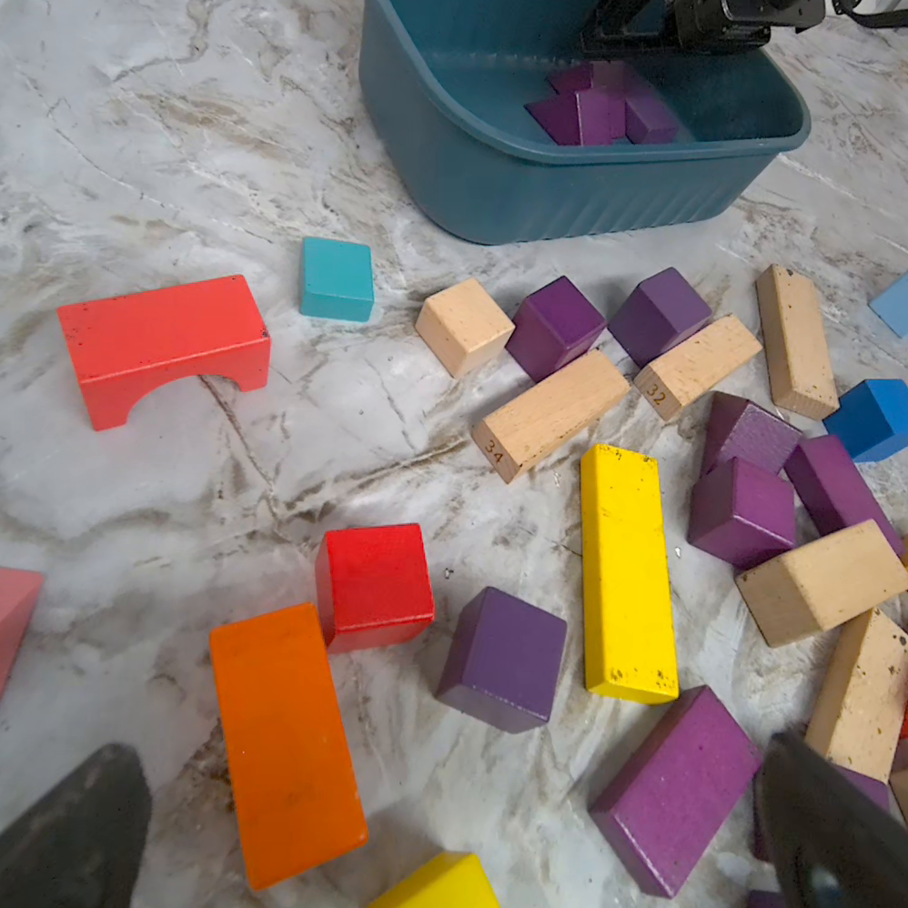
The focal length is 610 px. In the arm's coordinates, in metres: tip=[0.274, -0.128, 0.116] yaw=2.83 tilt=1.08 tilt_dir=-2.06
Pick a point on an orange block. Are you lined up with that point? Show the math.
Orange block: pixel (297, 798)
Where the gripper would land, going straight down: (367, 794)
Offset right in the image ≈ -0.016 m
Offset up in the image ≈ -0.001 m
Image right, in the arm's axes = (cos(yaw), sin(yaw)) = (cos(2.83), sin(2.83)) = (-0.952, 0.307)
Image up, in the arm's axes = (-sin(yaw), cos(yaw)) = (-0.307, -0.952)
Move = offset right × image right + offset up × image up = -0.016 × (-0.952, 0.307) + (-0.001) × (-0.307, -0.952) = (0.016, -0.004) m
New position = tip + move = (0.274, -0.128) + (0.016, -0.004) = (0.290, -0.132) m
Distance to move = √(0.016² + (-0.004)²) = 0.016 m
Lined up (within 0.02 m)? 0.016 < 0.02, so yes
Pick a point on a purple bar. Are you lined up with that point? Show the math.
Purple bar: pixel (660, 813)
Where the gripper would land, going straight down: (367, 794)
Offset right in the image ≈ 0.095 m
Offset up in the image ≈ -0.003 m
Image right, in the arm's axes = (cos(yaw), sin(yaw)) = (cos(2.83), sin(2.83)) = (-0.952, 0.307)
Image up, in the arm's axes = (-sin(yaw), cos(yaw)) = (-0.307, -0.952)
Move = offset right × image right + offset up × image up = 0.095 × (-0.952, 0.307) + (-0.003) × (-0.307, -0.952) = (-0.090, 0.032) m
New position = tip + move = (0.274, -0.128) + (-0.090, 0.032) = (0.184, -0.096) m
Distance to move = √((-0.090)² + 0.032²) = 0.096 m
Lined up (within 0.02 m)? 0.096 ≥ 0.02, so no
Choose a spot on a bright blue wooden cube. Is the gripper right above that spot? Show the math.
Bright blue wooden cube: pixel (879, 422)
Where the gripper would land, going straight down: (367, 794)
Offset right in the image ≈ 0.236 m
Offset up in the image ≈ 0.148 m
Image right, in the arm's axes = (cos(yaw), sin(yaw)) = (cos(2.83), sin(2.83)) = (-0.952, 0.307)
Image up, in the arm's axes = (-sin(yaw), cos(yaw)) = (-0.307, -0.952)
Move = offset right × image right + offset up × image up = 0.236 × (-0.952, 0.307) + 0.148 × (-0.307, -0.952) = (-0.270, -0.068) m
New position = tip + move = (0.274, -0.128) + (-0.270, -0.068) = (0.004, -0.196) m
Distance to move = √((-0.270)² + (-0.068)²) = 0.278 m
Lined up (within 0.02 m)? 0.278 ≥ 0.02, so no
